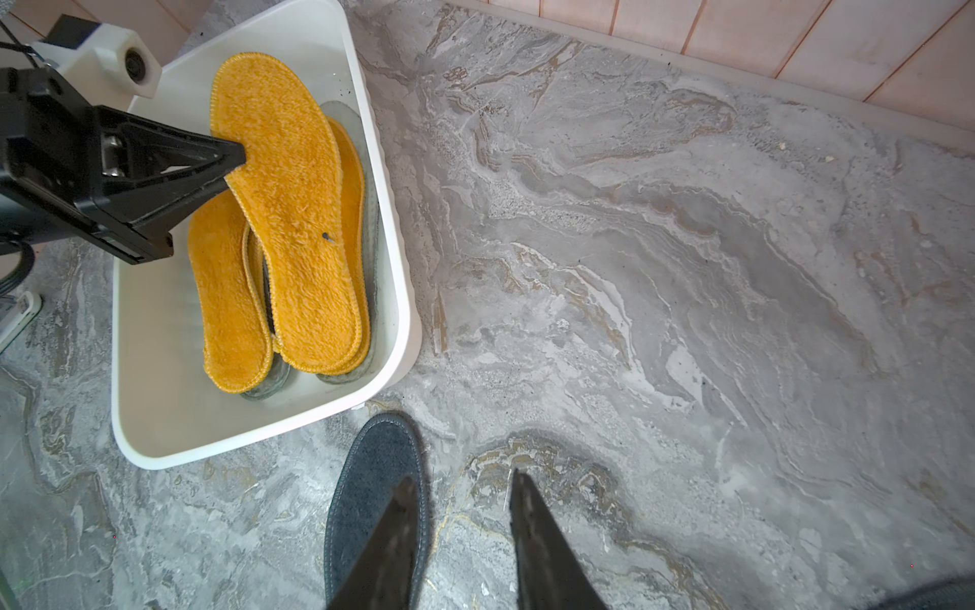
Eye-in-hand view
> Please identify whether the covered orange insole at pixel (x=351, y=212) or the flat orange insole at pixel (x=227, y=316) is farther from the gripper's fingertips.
the flat orange insole
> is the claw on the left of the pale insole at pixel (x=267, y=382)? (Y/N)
N
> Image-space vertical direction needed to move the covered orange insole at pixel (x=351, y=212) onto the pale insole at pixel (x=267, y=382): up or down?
down
